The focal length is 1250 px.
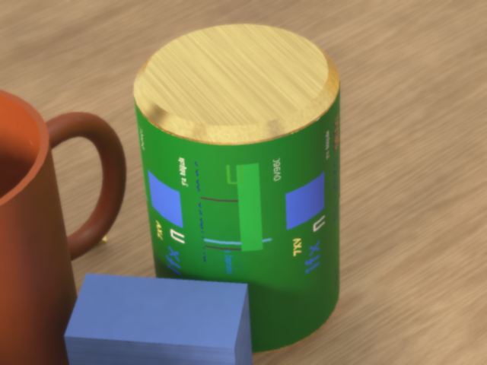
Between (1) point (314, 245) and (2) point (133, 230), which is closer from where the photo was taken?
(1) point (314, 245)

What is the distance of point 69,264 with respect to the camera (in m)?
0.474

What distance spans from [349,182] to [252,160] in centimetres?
15.3

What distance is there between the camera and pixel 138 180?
0.580 meters

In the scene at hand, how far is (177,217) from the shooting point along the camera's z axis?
452 mm

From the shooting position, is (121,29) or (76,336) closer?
(76,336)

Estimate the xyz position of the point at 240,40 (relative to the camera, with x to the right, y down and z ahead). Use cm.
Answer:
(-0.1, -5.2, 46.4)

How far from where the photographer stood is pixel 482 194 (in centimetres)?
56.1

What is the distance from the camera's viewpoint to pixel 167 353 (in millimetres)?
438

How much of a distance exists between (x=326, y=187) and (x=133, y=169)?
15.5cm

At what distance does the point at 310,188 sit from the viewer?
17.56 inches

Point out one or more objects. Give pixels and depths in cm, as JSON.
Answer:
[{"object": "mug", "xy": [41, 228], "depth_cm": 43.9}]

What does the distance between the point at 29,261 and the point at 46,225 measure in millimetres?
14

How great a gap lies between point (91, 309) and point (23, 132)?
7.3 centimetres

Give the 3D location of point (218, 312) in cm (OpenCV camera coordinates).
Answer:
(-0.9, 4.6, 44.6)

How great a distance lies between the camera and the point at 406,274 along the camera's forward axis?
1.711 feet

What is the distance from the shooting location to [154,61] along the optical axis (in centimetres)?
45.6

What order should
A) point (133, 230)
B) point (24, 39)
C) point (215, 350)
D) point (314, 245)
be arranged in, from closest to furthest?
point (215, 350)
point (314, 245)
point (133, 230)
point (24, 39)
